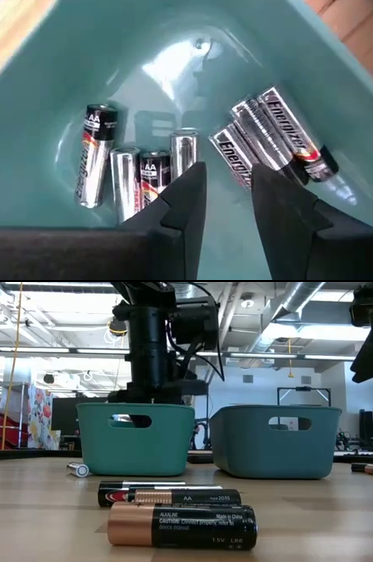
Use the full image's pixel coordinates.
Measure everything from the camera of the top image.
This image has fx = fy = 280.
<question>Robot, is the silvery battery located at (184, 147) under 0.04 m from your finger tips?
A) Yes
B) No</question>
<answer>A</answer>
